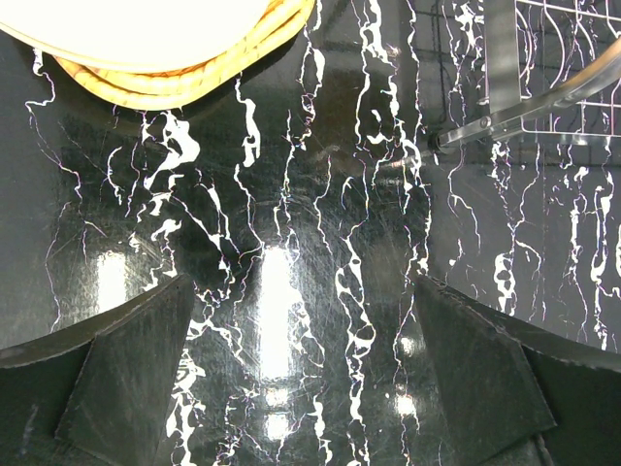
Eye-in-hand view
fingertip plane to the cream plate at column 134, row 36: 12.4 centimetres
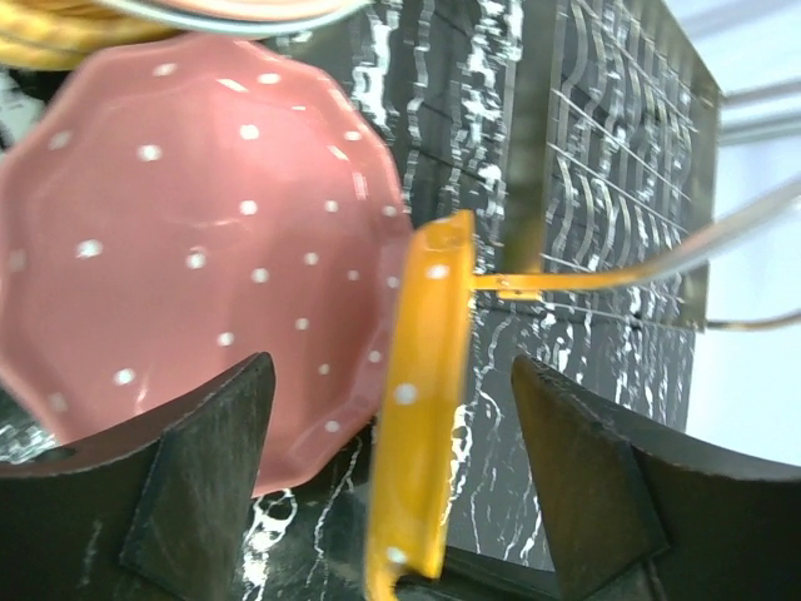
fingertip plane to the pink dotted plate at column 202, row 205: 8.0 centimetres
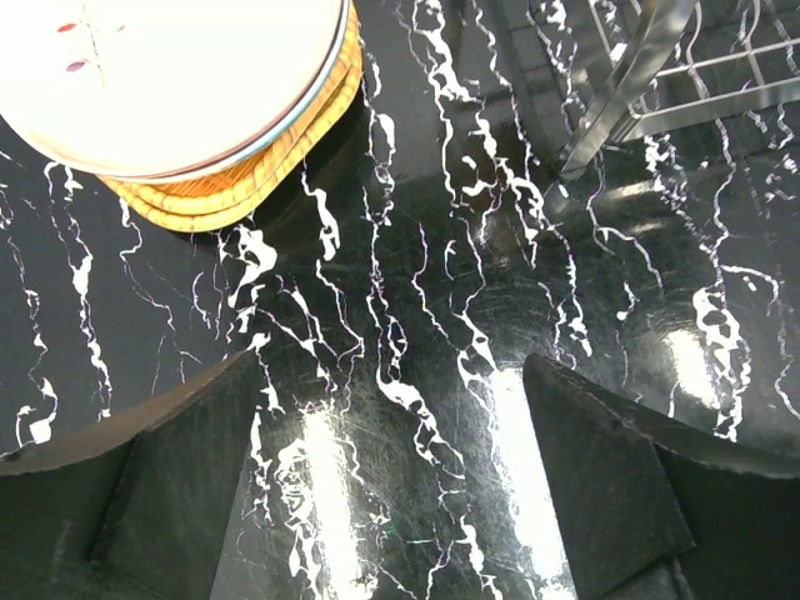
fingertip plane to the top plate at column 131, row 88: 18.2 centimetres
